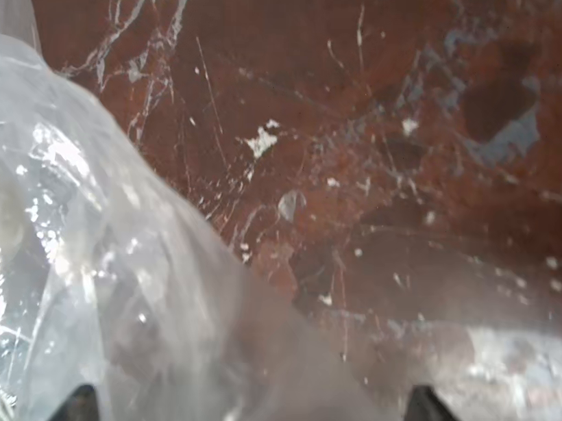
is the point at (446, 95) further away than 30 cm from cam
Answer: No.
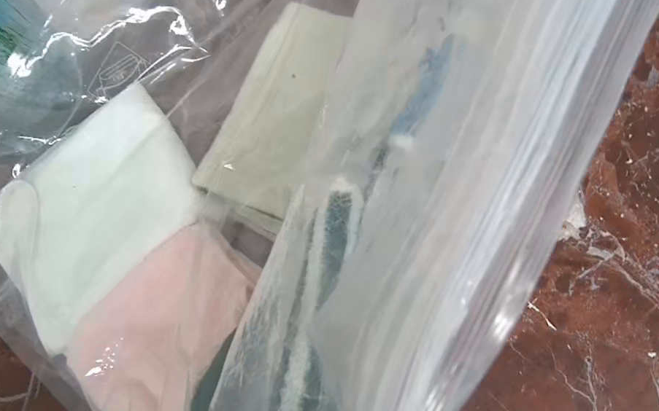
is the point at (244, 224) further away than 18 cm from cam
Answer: Yes.
